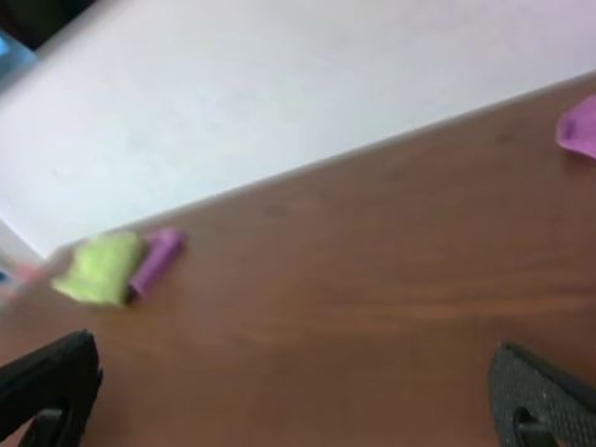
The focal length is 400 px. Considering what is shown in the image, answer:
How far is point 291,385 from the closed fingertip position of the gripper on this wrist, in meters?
0.28

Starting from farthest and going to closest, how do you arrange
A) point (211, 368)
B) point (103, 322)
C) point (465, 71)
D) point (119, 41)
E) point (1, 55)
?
point (1, 55)
point (119, 41)
point (103, 322)
point (465, 71)
point (211, 368)

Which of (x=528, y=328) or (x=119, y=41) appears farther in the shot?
(x=119, y=41)

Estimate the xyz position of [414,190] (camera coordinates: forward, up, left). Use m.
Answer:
(0.480, 0.039, -0.137)

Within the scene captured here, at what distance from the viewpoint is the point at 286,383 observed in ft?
1.16

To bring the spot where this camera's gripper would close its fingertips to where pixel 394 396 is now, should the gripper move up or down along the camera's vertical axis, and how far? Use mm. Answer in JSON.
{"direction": "down", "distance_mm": 93}

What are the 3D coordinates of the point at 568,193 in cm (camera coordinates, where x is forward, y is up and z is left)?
(36.2, 2.7, -24.2)

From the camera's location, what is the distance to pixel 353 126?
64.3 centimetres

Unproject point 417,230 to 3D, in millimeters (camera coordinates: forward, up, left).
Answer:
(422, -7, -125)

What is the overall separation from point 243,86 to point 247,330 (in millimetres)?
410

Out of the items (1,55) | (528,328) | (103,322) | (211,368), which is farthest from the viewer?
(1,55)

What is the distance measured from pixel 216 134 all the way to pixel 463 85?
41.6cm

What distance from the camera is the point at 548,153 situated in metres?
0.41

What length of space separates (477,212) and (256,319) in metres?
0.25

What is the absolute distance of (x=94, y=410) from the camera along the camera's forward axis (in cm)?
45.3

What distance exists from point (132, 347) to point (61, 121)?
0.55 metres

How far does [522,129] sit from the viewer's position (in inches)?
18.42

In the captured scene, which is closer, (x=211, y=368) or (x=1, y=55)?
(x=211, y=368)

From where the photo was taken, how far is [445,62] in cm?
55.0

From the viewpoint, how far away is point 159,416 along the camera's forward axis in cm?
39.6

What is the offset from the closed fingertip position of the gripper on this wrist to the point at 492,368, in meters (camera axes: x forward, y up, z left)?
(0.001, 0.000, -0.048)

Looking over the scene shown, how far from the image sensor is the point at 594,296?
0.28 m

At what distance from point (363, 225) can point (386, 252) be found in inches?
2.55

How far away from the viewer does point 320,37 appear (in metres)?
0.58

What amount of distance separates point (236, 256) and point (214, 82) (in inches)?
12.02

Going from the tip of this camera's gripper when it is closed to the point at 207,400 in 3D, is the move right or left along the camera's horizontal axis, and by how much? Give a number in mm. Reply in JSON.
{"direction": "left", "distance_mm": 84}

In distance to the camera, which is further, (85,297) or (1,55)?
(1,55)
